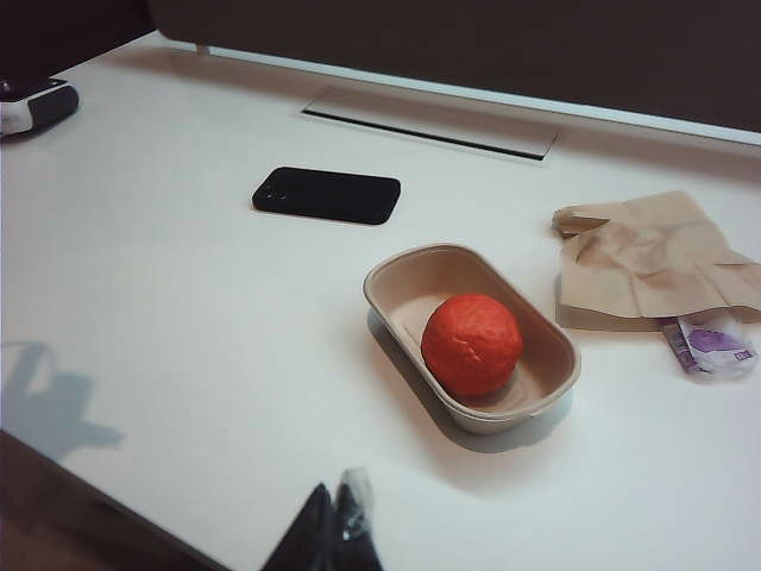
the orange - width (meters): 0.07
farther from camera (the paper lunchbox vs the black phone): black phone
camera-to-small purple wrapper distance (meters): 0.44
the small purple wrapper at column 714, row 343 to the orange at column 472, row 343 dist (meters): 0.21
